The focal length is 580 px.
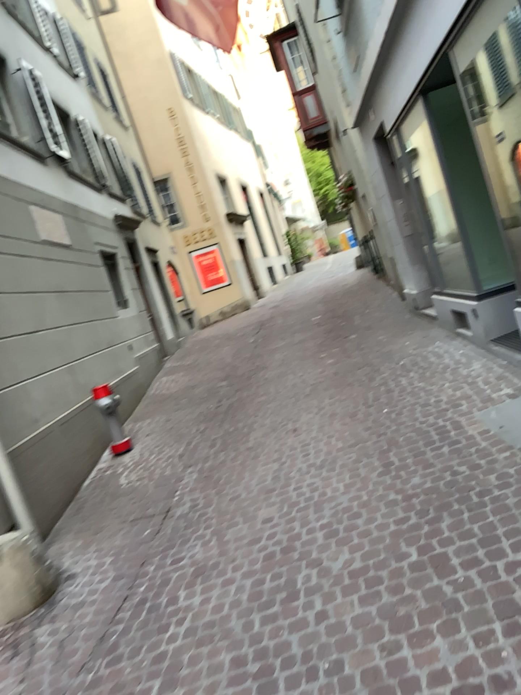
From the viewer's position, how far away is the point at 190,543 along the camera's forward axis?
3.72 meters

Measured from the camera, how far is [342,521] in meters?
3.22

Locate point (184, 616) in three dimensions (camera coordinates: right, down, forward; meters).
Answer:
(-0.39, 1.37, 2.95)

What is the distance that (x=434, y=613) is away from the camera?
7.36 ft

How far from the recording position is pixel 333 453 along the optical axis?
427 cm

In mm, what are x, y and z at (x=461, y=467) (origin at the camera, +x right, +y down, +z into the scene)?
(1123, 682, 3270)

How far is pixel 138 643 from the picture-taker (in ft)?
9.50

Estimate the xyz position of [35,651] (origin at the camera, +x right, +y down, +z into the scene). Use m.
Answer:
(-1.22, 1.64, 3.13)

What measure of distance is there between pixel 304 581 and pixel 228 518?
113 centimetres

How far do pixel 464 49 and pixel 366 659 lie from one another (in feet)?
12.0

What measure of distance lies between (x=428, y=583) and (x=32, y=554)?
2521 mm

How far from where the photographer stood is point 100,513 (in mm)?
4723

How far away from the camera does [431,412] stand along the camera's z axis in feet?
14.1

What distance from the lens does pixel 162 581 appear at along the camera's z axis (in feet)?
11.1

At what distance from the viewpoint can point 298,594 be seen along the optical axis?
2721mm
